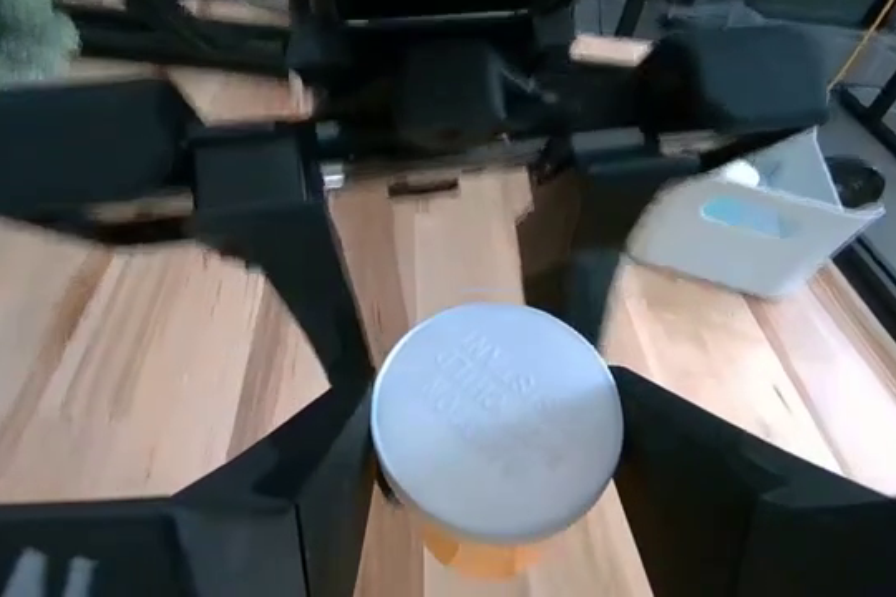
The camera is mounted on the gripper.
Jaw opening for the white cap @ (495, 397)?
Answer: 1.7 inches.
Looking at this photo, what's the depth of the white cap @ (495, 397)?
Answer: 3.7 inches.
